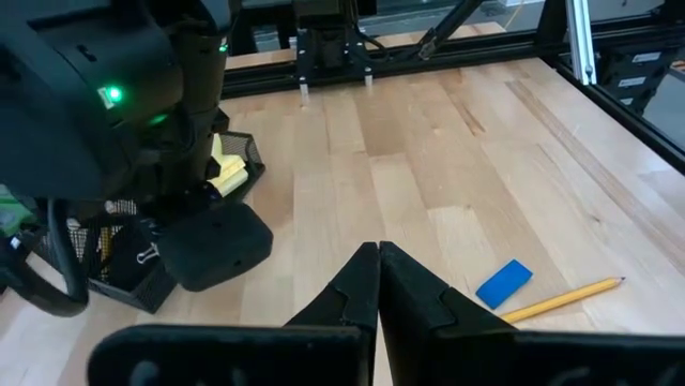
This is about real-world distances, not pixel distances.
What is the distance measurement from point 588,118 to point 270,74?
0.485 meters

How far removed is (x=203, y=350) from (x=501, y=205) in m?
0.371

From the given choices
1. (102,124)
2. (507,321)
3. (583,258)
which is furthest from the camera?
(583,258)

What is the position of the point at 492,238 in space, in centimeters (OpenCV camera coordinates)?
(14.1, 4.0, 33.3)

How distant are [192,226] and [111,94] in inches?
4.22

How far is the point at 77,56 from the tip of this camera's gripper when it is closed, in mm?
124

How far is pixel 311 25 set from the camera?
1.713ft

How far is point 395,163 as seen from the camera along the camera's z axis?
423mm

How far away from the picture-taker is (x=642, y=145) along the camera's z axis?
1.341 ft

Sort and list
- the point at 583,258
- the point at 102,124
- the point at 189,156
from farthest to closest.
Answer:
1. the point at 583,258
2. the point at 189,156
3. the point at 102,124

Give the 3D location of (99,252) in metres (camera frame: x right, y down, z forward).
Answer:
(-0.223, 0.050, 0.310)

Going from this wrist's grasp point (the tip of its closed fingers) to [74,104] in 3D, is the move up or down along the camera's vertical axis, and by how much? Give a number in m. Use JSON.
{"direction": "up", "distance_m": 0.051}

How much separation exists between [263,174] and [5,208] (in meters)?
0.235

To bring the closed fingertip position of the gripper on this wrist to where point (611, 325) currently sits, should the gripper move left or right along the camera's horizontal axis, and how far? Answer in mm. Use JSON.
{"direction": "right", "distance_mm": 195}

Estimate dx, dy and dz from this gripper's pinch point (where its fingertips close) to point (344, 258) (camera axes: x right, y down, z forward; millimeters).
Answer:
(-12, 40, 222)

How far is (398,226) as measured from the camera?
353 millimetres

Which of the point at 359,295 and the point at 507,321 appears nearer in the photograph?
the point at 359,295

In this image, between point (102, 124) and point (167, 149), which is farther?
point (167, 149)

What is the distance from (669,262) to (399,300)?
351mm

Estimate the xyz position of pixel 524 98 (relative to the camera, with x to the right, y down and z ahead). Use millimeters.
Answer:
(261, -143, 502)

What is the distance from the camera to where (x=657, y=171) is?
376 millimetres

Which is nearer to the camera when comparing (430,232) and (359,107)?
(430,232)

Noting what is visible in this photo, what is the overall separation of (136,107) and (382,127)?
0.371 m

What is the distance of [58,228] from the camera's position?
18.4 centimetres

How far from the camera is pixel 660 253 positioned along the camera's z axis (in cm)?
30.5

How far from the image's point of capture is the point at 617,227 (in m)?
0.328

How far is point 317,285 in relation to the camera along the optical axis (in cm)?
31.3
